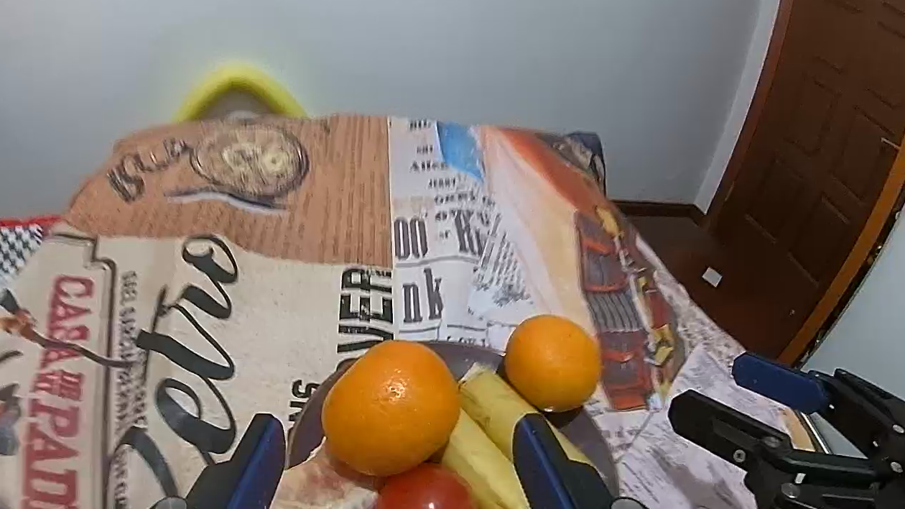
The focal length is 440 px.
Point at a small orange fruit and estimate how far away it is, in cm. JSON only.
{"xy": [391, 410], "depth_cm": 18.0}
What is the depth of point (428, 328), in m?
0.331
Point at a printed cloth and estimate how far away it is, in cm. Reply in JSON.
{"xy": [223, 262], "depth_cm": 32.8}
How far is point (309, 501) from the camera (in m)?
0.191
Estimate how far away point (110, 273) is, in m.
0.308
